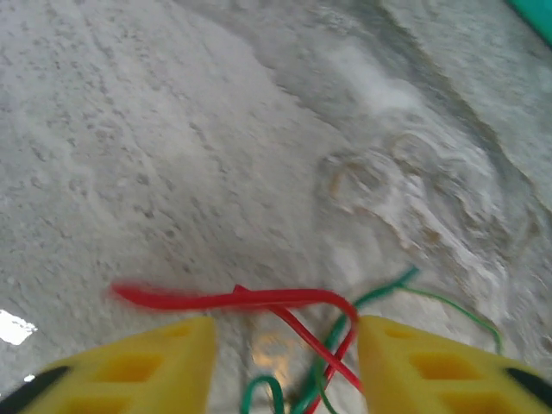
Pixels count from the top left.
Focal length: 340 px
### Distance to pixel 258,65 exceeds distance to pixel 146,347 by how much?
around 0.035 m

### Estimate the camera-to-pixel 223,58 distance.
around 0.104 m

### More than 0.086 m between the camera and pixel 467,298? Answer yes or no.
yes

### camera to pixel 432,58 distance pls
around 0.124 m

